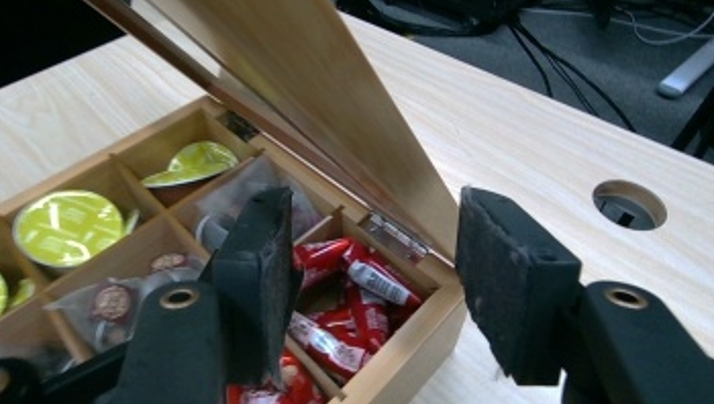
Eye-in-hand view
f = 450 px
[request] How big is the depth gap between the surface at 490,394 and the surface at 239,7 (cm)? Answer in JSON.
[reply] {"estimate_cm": 20}
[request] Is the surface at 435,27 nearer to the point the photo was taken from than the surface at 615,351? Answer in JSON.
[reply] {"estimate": false}
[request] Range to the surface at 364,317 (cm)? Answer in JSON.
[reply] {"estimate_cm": 22}
